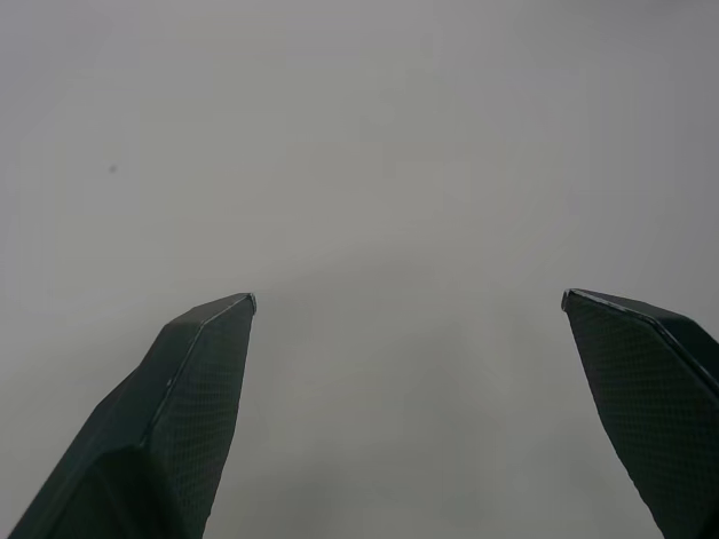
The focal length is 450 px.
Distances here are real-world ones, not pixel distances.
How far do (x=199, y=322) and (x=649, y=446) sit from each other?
0.076 metres

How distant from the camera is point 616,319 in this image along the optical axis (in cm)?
8.1

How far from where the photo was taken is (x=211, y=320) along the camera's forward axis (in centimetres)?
7.5

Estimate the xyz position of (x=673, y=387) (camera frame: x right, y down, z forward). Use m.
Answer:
(0.047, 0.018, 0.067)

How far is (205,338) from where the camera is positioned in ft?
0.235

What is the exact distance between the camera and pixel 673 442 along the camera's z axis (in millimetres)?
67

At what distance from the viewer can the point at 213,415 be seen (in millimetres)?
73

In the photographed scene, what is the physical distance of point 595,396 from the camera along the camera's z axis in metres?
0.089

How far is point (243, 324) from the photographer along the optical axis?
0.303ft

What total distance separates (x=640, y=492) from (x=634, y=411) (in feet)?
0.045

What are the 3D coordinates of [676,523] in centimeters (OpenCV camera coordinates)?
(4.8, 3.8, 6.7)

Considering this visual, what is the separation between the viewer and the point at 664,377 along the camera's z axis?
0.224ft

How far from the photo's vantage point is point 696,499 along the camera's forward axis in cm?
6.3

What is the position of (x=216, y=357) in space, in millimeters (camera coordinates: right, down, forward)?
(-24, 15, 76)
